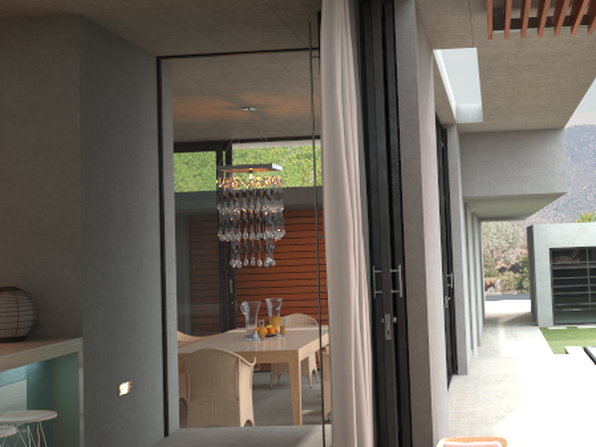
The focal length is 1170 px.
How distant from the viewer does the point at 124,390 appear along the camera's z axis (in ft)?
27.1

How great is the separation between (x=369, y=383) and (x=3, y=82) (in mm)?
3031

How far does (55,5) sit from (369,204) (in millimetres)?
2316

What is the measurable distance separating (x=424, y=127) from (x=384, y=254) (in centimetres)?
109

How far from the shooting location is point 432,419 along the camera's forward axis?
23.4ft

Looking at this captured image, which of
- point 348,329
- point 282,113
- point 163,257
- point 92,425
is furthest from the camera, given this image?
point 282,113

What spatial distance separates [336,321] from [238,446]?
249cm

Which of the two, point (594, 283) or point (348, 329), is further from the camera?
point (594, 283)

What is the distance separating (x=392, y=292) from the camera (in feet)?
23.2

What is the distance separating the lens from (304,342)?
11.7 meters

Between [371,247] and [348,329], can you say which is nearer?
[348,329]

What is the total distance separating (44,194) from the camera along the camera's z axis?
7564mm

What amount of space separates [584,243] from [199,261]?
1767cm

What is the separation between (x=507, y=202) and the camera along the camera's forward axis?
19973 millimetres

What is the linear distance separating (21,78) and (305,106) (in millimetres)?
5671

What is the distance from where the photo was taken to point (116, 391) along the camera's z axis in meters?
8.12

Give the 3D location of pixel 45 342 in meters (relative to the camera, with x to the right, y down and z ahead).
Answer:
(-1.49, 0.70, 7.15)

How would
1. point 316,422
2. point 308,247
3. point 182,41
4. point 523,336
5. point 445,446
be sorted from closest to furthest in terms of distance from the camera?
point 445,446, point 182,41, point 316,422, point 308,247, point 523,336

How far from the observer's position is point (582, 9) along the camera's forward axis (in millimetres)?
6869

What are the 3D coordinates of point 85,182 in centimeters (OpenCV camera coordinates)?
(-135, -27, 761)

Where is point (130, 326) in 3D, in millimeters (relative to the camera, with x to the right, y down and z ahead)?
(-1173, 722, 8467)

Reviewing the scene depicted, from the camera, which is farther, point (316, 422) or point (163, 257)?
point (316, 422)

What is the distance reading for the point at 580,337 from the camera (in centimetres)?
2778
